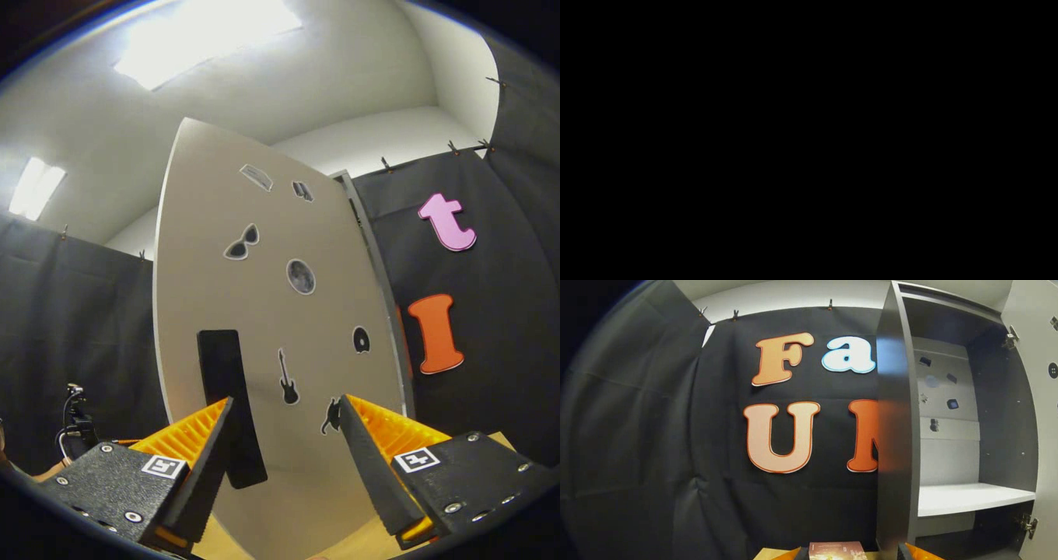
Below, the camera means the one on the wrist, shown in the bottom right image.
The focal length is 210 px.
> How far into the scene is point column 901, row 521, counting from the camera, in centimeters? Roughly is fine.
Roughly 31 cm.
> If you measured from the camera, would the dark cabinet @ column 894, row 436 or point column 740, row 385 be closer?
I'd say the dark cabinet @ column 894, row 436.
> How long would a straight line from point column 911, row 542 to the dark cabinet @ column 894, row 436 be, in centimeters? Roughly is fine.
It's about 27 cm.
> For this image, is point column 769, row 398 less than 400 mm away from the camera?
No
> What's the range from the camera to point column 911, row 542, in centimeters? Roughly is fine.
Depth: 25 cm.
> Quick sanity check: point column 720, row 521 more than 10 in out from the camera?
Yes
